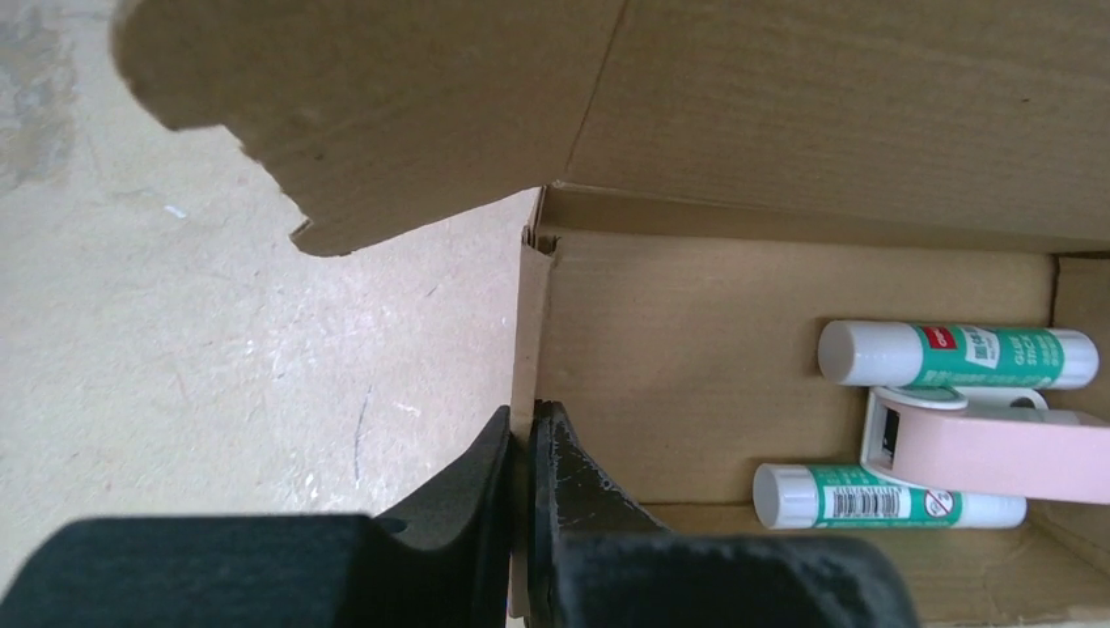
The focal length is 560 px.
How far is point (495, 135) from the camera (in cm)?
7.3
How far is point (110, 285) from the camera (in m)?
0.208
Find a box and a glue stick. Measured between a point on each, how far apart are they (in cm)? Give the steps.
Box: pixel (818, 160), depth ≈ 9.3 cm
Glue stick: pixel (872, 353), depth ≈ 15.9 cm
Difference across the image ≈ 5.8 cm
Depth difference = 15.9 − 9.3 = 6.6 cm
Distance = √(difference across the image² + depth difference²) = √(5.8² + 6.6²) = 8.8 cm
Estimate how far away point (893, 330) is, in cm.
16.2
